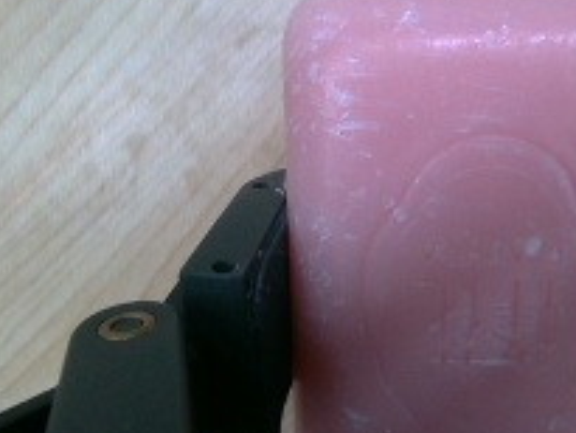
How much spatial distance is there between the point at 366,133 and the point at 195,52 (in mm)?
62

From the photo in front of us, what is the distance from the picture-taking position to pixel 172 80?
12.3cm

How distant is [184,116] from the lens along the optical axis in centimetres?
12.4

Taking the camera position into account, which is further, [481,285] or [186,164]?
[186,164]

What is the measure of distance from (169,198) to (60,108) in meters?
0.027

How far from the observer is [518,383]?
0.236ft

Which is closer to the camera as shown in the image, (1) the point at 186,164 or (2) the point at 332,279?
(2) the point at 332,279

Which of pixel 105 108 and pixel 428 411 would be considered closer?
pixel 428 411

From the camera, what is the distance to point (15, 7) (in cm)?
12.8

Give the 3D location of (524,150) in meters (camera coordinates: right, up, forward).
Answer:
(0.026, 0.007, 0.065)

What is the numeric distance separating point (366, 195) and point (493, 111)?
0.017 metres

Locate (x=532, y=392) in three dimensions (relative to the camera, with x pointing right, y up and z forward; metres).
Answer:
(0.030, -0.022, 0.072)

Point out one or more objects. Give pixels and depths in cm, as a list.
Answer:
- pink soap (490, 262): 6.9 cm

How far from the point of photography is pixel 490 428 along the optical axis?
74mm

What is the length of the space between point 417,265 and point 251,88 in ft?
0.203

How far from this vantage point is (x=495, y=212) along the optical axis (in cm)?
6.7

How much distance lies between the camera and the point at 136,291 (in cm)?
13.3

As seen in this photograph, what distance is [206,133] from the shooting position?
12.4 centimetres
